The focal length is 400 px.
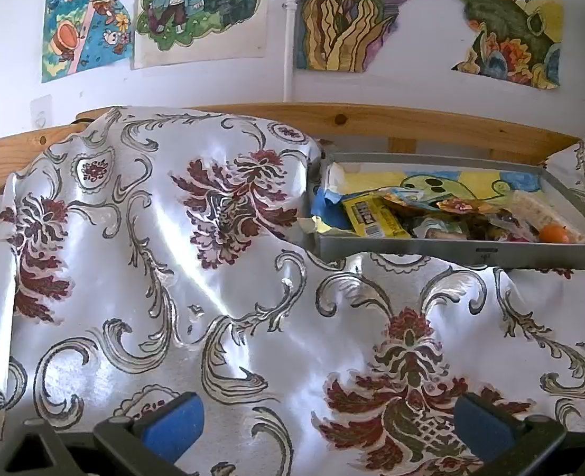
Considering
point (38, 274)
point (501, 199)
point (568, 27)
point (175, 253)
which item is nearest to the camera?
point (38, 274)

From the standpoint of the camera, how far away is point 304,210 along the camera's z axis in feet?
1.474

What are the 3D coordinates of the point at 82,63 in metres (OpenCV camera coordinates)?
(-0.440, -0.380, 0.679)

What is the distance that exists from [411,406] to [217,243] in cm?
24.3

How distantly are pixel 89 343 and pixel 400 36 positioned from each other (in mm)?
679

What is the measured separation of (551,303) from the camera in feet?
1.066

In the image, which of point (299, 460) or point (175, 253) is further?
point (175, 253)

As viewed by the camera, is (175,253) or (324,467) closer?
(324,467)

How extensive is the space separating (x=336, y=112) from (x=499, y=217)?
1.129 feet

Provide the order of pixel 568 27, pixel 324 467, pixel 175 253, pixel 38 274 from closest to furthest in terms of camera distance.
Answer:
pixel 324 467 < pixel 38 274 < pixel 175 253 < pixel 568 27

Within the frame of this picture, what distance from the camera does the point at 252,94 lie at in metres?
0.688

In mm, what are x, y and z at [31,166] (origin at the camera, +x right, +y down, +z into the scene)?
(-302, -95, 377)

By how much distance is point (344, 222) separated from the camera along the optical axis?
0.446 meters

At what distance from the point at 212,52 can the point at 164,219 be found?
0.453 m

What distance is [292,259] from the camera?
351 millimetres

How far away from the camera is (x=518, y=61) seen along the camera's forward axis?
0.622 metres

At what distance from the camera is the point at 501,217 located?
37.4 centimetres

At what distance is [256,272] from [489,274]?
214 millimetres

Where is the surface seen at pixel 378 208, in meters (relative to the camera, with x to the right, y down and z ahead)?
(0.098, -0.035, 0.444)

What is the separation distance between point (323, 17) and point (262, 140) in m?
0.315

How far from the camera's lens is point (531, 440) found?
64 millimetres

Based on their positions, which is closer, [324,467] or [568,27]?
[324,467]

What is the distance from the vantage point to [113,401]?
0.232m
